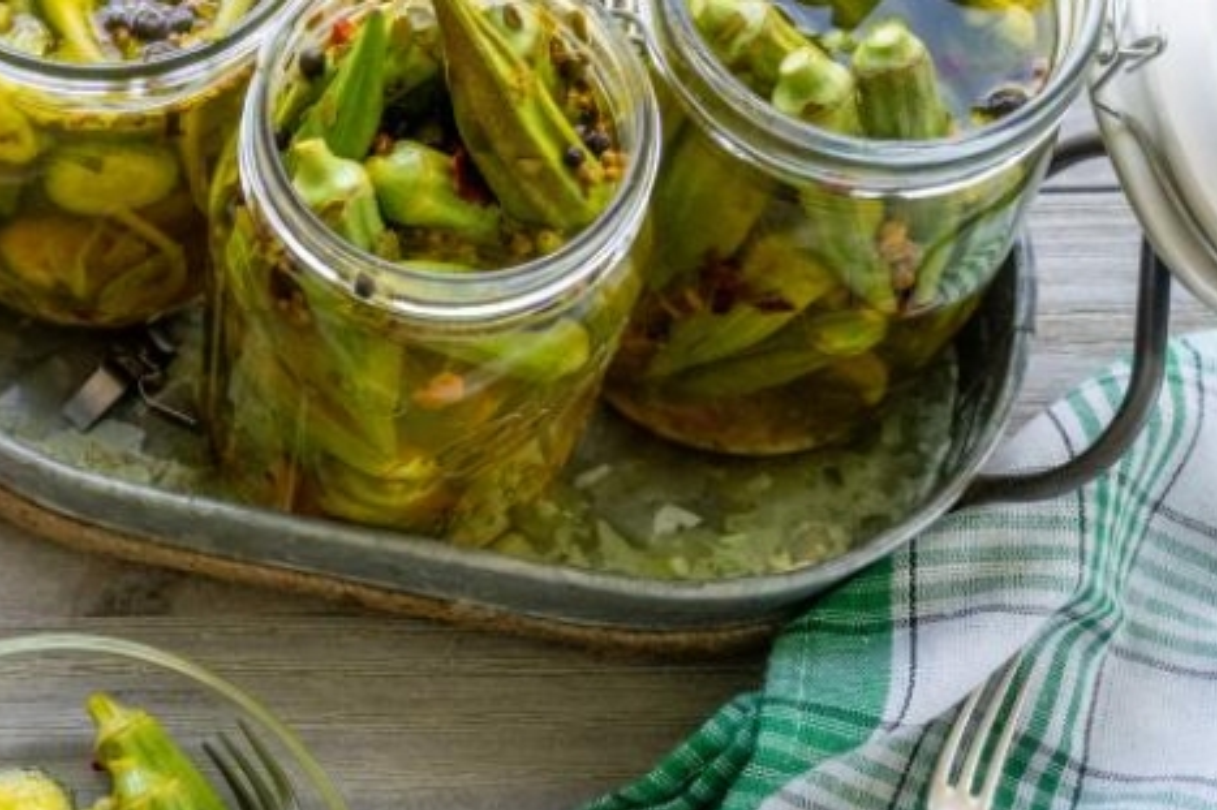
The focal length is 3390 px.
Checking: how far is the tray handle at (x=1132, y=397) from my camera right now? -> 70 centimetres
